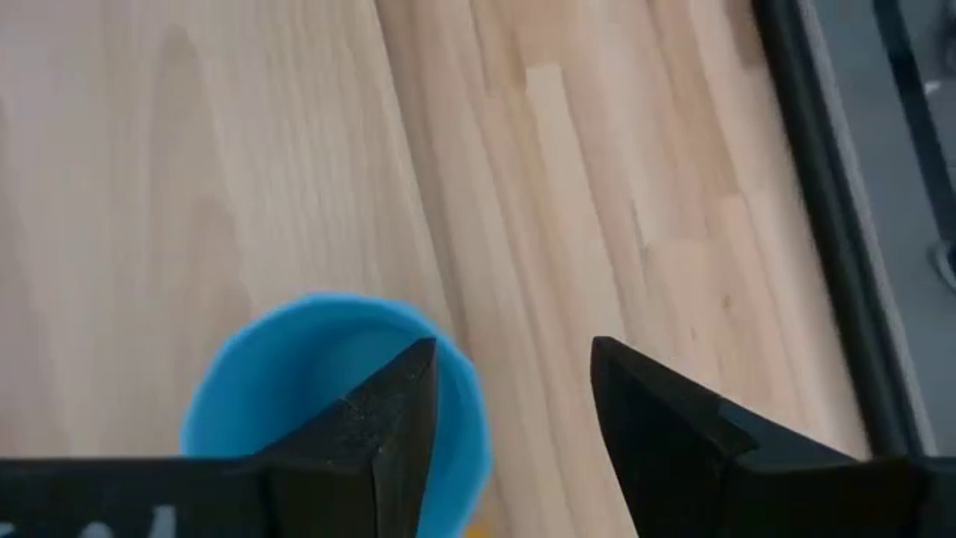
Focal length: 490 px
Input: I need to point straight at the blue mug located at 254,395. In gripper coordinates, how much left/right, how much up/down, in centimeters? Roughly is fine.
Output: Shift 8 centimeters left and 4 centimeters down.
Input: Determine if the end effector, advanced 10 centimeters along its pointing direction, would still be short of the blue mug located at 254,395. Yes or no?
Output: no
